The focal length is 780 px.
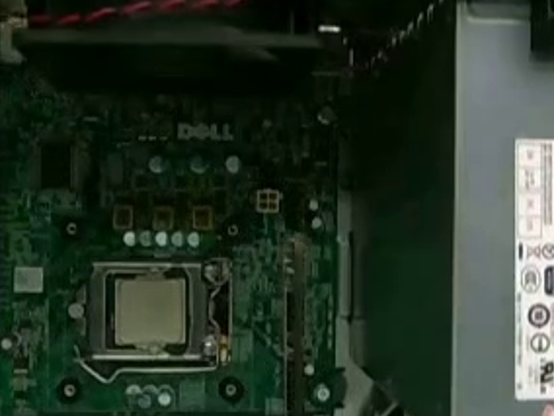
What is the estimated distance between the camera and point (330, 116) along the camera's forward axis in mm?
370

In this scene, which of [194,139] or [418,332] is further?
[194,139]

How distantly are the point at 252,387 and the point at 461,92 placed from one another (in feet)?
0.624

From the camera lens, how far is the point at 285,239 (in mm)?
367

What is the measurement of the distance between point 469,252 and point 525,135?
0.128 feet

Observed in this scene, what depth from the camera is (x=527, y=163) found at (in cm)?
23.4

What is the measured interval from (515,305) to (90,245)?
0.658 ft

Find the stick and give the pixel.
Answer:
(299, 374)

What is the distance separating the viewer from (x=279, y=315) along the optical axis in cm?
36.7

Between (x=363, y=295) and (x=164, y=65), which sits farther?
(x=363, y=295)

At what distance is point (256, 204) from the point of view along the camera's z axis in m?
0.359

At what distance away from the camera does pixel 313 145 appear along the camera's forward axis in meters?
0.371

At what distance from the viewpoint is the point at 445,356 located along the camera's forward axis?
237mm

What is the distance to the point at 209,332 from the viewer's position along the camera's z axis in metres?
0.361

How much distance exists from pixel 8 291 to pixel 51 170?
0.195 ft

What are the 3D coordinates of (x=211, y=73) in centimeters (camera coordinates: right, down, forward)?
(-2.3, -4.8, 27.6)

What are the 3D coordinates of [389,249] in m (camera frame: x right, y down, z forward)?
(0.044, 0.016, 0.309)

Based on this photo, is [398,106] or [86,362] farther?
[86,362]
